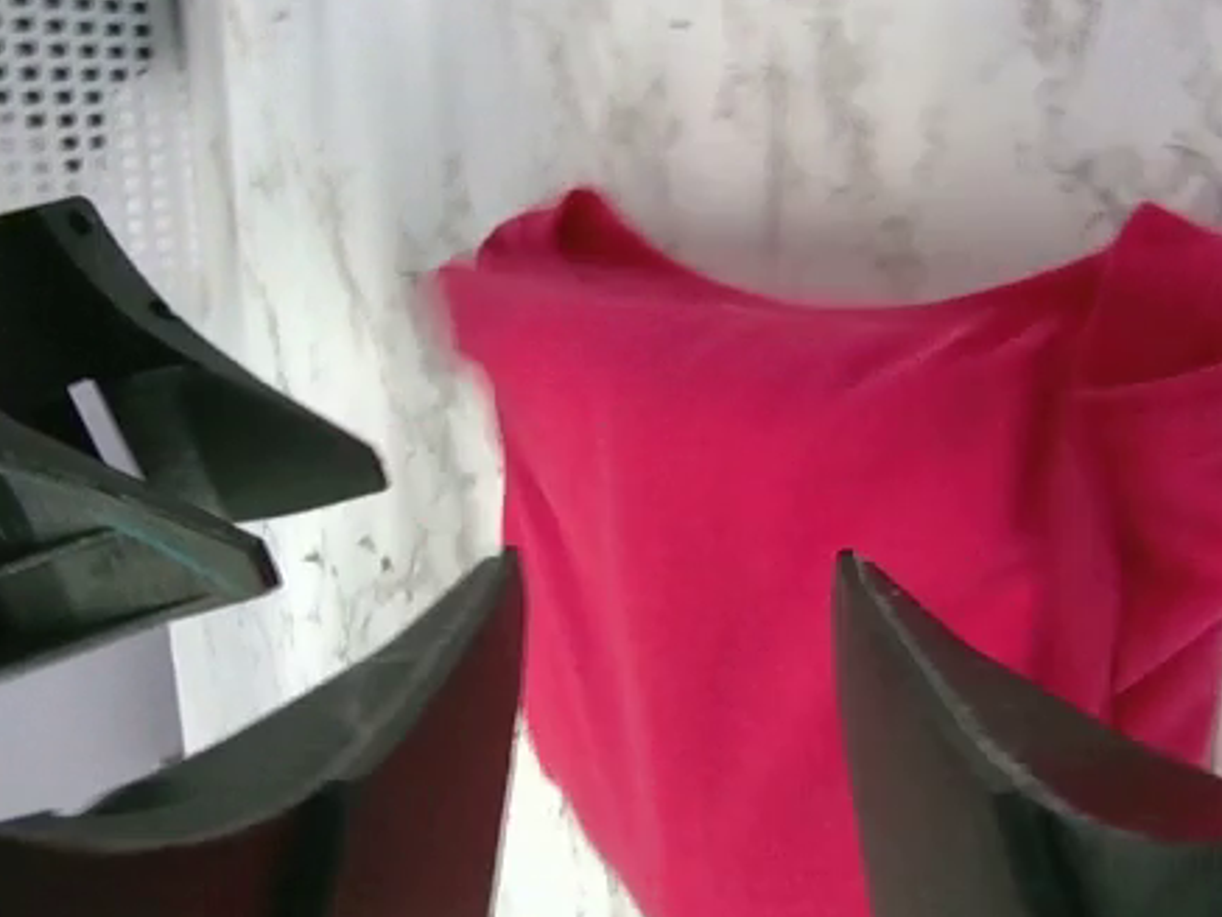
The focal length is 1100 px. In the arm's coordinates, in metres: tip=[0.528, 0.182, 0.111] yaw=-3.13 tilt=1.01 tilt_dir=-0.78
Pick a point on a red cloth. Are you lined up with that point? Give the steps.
Red cloth: pixel (1072, 454)
Where the gripper would land if it went straight down: (922, 505)
Offset right in the picture: about 0.022 m
Offset up in the picture: about 0.012 m
Picture right, in the arm's axes = (cos(yaw), sin(yaw)) = (cos(-3.13), sin(-3.13)) = (-1.000, -0.012)
Picture up, in the arm's axes = (-sin(yaw), cos(yaw)) = (0.012, -1.000)
Move = offset right * picture right + offset up * picture up = 0.022 * (-1.000, -0.012) + 0.012 * (0.012, -1.000) = (-0.022, -0.012) m
New position = tip + move = (0.528, 0.182) + (-0.022, -0.012) = (0.506, 0.170) m
Length of the move = sqrt((-0.022)^2 + (-0.012)^2) = 0.025 m
Lined up (within 0.02 m)? 0.025 >= 0.02, so no
